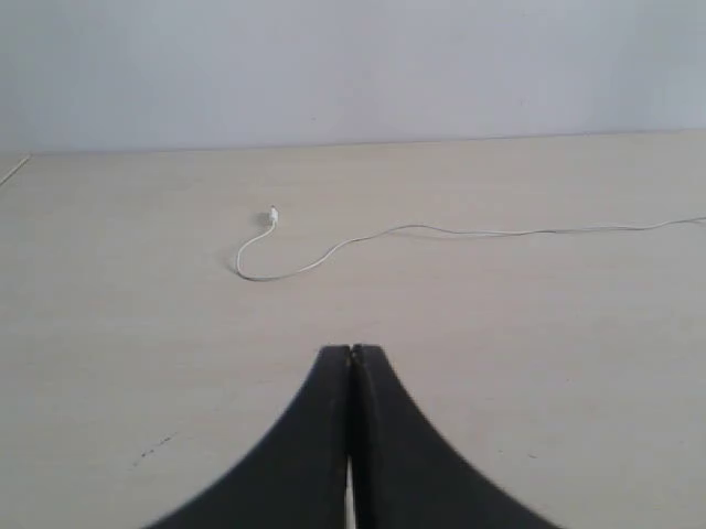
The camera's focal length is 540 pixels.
further back: pixel column 103, row 460 or pixel column 81, row 223: Pixel column 81, row 223.
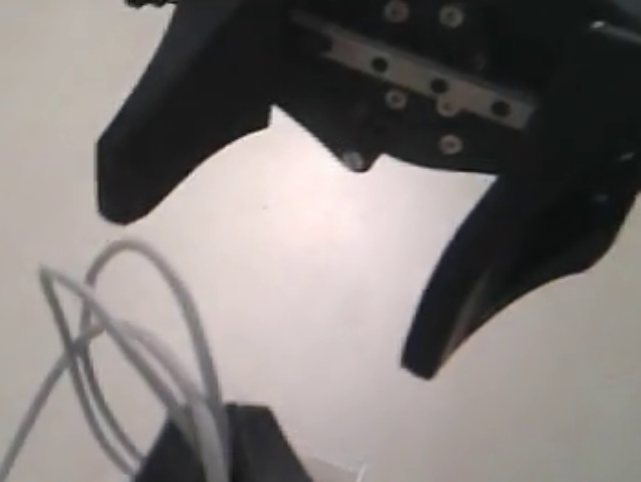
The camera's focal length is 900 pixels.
further back: pixel column 389, row 68 or pixel column 337, row 193: Pixel column 337, row 193.
